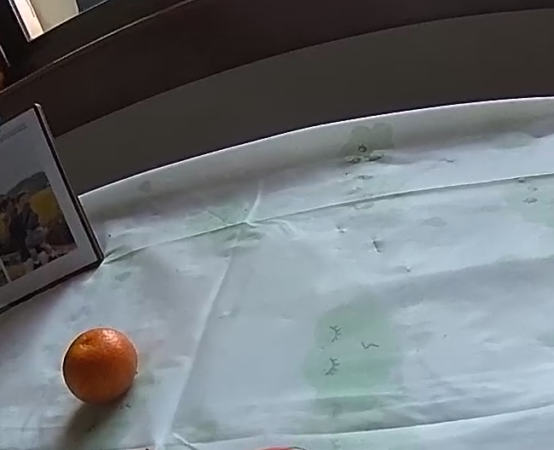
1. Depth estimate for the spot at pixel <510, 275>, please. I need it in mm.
I'd estimate 239 millimeters.
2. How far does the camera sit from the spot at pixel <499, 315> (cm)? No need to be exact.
I'd say 22 centimeters.
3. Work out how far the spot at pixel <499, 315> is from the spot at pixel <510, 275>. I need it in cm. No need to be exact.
I get 3 centimeters.
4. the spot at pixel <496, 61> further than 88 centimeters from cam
No
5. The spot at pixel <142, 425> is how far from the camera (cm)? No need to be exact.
Approximately 23 centimeters.
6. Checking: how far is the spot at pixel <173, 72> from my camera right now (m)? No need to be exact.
About 0.73 meters.
